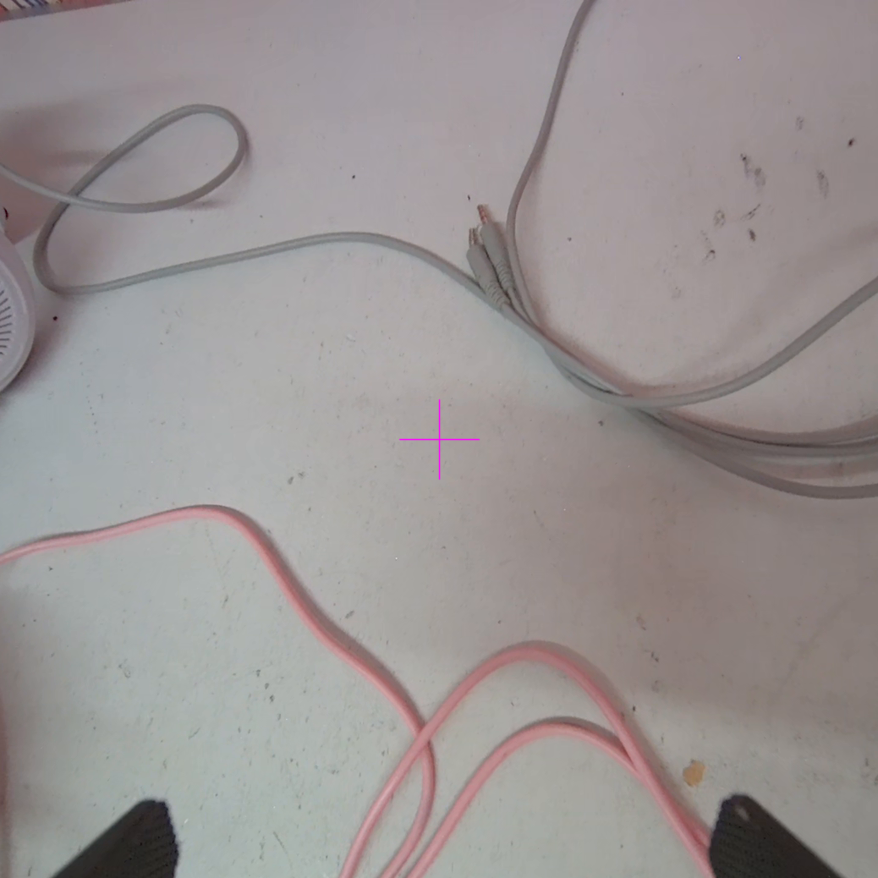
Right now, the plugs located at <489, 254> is 222 mm from the gripper tips.
